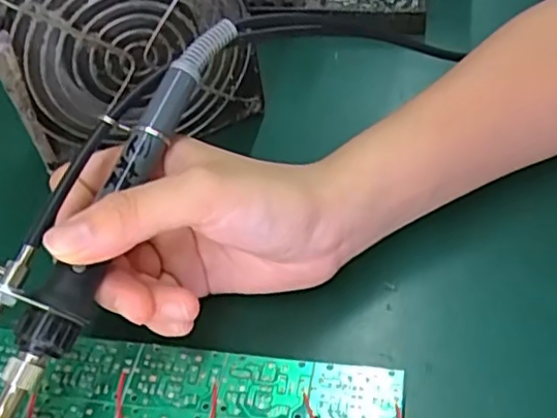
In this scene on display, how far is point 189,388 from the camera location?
0.256 meters

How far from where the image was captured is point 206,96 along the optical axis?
34.8cm

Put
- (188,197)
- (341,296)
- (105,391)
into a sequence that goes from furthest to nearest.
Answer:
(341,296)
(105,391)
(188,197)

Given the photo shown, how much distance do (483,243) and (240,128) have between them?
152 millimetres

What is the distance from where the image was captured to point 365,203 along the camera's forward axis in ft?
0.881

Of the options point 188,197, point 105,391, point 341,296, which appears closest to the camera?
point 188,197

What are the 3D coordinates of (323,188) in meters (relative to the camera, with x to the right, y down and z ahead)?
(0.018, -0.008, 0.260)

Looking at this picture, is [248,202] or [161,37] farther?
[161,37]

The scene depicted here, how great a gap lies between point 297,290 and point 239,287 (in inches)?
0.99

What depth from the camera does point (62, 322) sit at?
230 mm

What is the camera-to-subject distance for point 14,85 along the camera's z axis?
11.89 inches

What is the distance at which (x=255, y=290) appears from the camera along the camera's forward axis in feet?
0.944

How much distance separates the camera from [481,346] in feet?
0.881

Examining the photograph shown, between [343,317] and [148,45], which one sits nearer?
[343,317]

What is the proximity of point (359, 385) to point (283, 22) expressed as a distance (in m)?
0.162

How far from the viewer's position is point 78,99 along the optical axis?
0.323 meters

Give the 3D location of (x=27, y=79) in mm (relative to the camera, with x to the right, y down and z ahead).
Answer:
(-112, -58, 304)

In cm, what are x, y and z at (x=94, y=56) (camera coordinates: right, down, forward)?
(-8.5, -7.1, 30.9)

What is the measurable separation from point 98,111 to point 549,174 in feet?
0.749

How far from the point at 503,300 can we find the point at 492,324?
1.5 centimetres

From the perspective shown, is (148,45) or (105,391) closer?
(105,391)

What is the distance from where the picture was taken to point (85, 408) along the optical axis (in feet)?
0.841

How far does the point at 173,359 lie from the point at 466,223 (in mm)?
148
